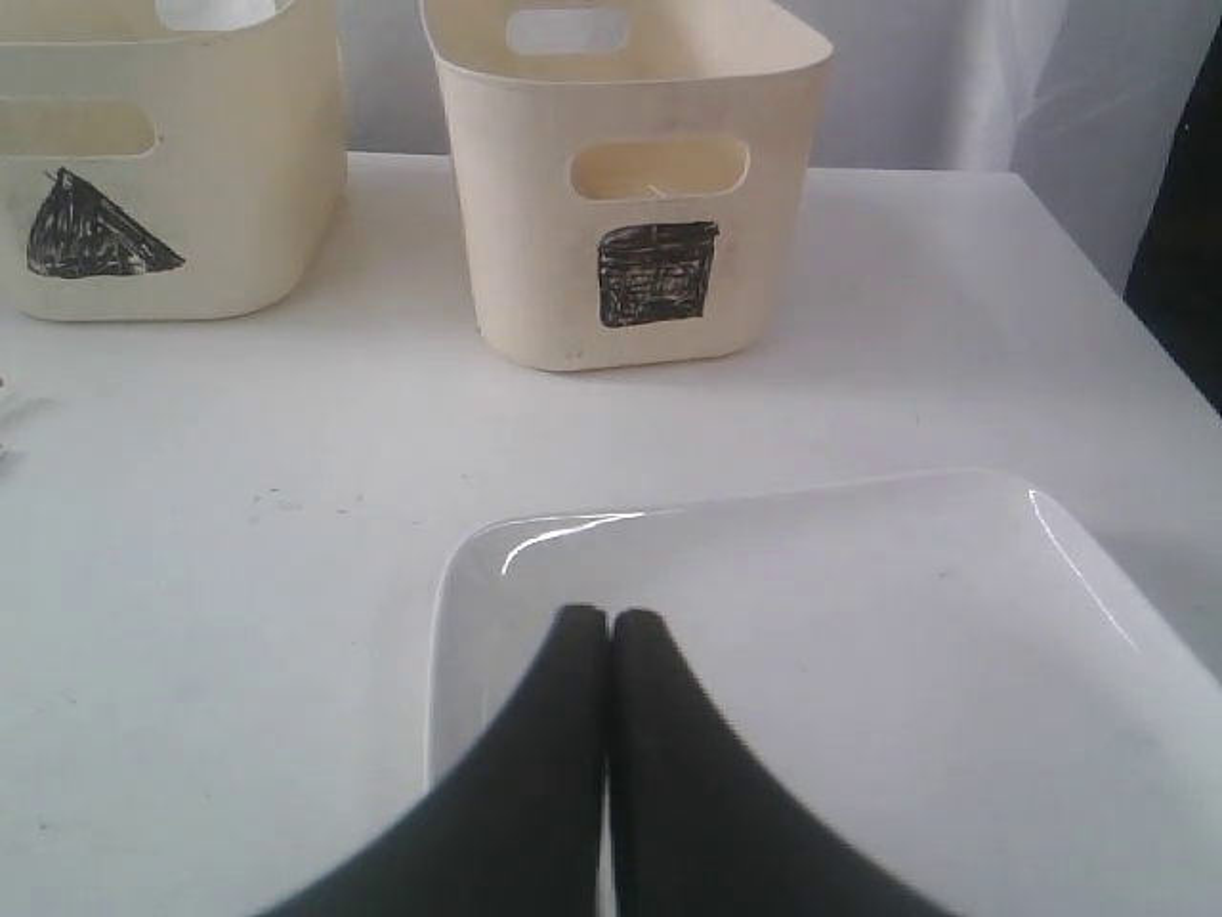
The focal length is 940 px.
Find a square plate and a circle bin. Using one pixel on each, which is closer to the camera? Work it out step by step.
Square plate: at (927, 648), depth: about 33.3 cm
Circle bin: at (631, 172), depth: about 57.6 cm
Compare the depths: 33.3 < 57.6
Answer: square plate
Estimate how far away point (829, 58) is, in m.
0.388
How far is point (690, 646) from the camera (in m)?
0.336
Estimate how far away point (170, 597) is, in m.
0.358
